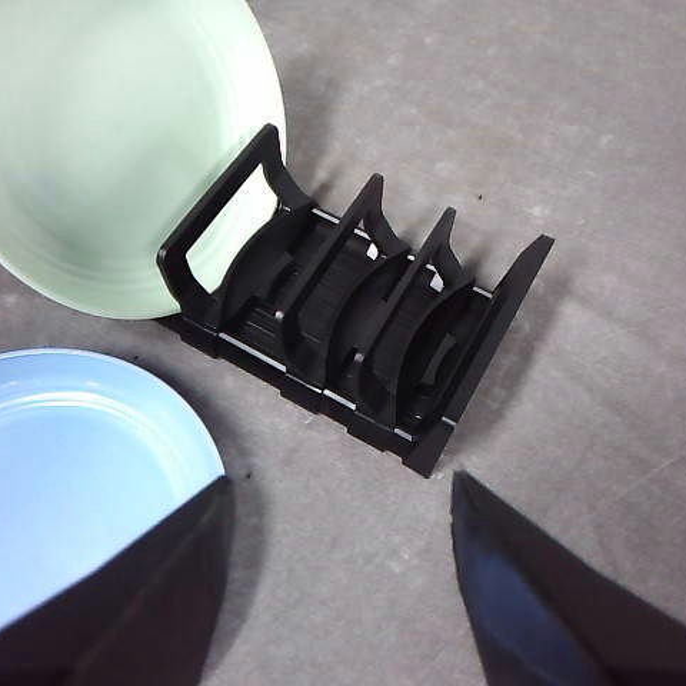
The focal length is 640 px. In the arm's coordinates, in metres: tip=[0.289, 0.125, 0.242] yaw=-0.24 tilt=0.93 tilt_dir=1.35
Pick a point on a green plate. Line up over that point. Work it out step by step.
Green plate: at (89, 143)
Going straight down, the gripper lands at: (345, 643)
Gap right in the image ≈ -0.133 m
Gap up in the image ≈ 0.221 m
Image right, in the arm's axes = (cos(yaw), sin(yaw)) = (cos(-0.24), sin(-0.24)) = (0.971, -0.238)
Image up, in the arm's axes = (-sin(yaw), cos(yaw)) = (0.238, 0.971)
Move = gap right · image right + gap up · image up = -0.133 · (0.971, -0.238) + 0.221 · (0.238, 0.971) = (-0.077, 0.246) m
New position = tip + move = (0.289, 0.125) + (-0.077, 0.246) = (0.212, 0.371) m
Distance to move = √((-0.077)² + 0.246²) = 0.258 m
Lined up before the move (within 0.02 m)? 0.258 ≥ 0.02, so no
